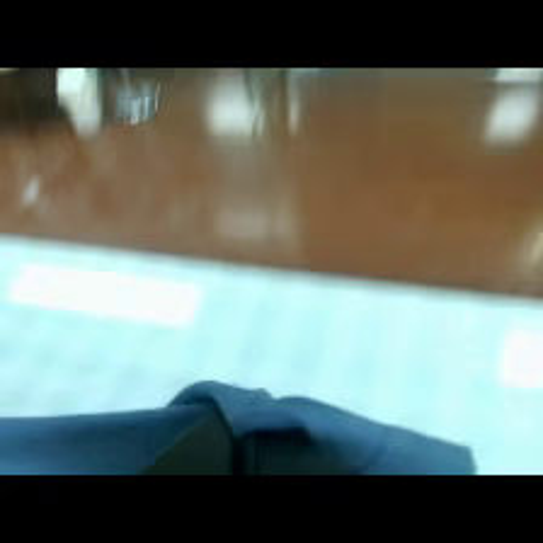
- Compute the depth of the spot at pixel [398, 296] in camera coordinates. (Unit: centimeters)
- 82.3 cm.
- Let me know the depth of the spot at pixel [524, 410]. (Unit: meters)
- 0.676 m.
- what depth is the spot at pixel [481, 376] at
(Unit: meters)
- 0.715 m.
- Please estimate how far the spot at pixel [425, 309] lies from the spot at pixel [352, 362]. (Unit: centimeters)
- 14.0 cm.
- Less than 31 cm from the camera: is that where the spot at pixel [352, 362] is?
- No.
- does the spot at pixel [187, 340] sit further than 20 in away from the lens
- Yes.
